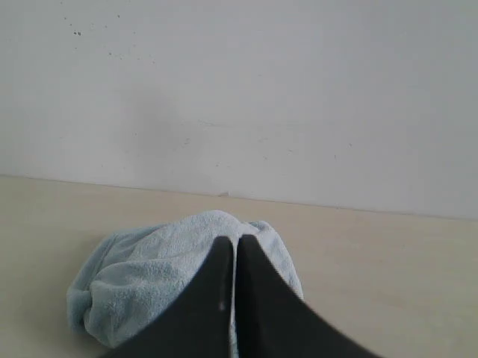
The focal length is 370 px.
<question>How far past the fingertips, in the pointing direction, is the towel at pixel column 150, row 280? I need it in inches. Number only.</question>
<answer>6.8</answer>
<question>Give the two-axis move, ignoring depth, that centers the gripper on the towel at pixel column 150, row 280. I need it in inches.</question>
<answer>left by 3.0 and down by 5.5</answer>
